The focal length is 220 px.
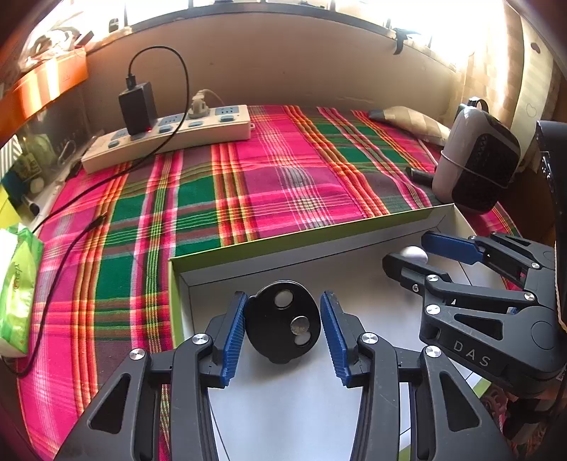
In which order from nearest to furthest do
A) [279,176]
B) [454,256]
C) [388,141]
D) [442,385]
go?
[442,385], [454,256], [279,176], [388,141]

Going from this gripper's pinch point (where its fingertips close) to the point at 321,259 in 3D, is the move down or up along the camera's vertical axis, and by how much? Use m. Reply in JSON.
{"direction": "up", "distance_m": 0.022}

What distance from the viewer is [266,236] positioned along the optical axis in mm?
165

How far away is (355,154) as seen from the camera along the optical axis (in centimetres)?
25.8

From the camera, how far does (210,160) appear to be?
22.1 centimetres

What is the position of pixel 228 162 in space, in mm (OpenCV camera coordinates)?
(-60, -86, 223)

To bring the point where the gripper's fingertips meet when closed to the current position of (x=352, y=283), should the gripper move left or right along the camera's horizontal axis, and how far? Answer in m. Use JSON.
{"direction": "right", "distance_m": 0.049}

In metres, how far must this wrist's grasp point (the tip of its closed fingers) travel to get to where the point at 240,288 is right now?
0.03

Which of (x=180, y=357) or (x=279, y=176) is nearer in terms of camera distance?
(x=180, y=357)

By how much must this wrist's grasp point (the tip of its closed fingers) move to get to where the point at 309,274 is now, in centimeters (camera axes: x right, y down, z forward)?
(1.8, -1.2, 1.7)

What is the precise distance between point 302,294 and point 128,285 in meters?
0.13

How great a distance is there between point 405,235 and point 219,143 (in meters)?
0.24

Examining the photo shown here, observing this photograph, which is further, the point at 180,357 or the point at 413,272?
the point at 413,272

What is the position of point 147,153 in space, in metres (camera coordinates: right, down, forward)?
(-0.175, -0.112, 0.225)

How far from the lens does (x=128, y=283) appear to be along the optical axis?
0.431 feet

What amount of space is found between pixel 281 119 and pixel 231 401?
0.35 m

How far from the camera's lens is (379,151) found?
27.6 centimetres

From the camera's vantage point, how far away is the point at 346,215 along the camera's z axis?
187 millimetres

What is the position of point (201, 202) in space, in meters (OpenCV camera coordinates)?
(-0.073, -0.034, 0.183)

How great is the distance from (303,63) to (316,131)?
20.2cm

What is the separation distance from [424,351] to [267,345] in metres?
0.07

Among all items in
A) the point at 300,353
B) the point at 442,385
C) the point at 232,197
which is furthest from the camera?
the point at 232,197

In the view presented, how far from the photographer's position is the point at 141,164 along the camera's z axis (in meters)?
0.22

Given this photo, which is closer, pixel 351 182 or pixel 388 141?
pixel 351 182

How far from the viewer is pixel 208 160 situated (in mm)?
221

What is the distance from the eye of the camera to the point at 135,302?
0.406ft

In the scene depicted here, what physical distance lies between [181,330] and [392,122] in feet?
1.49
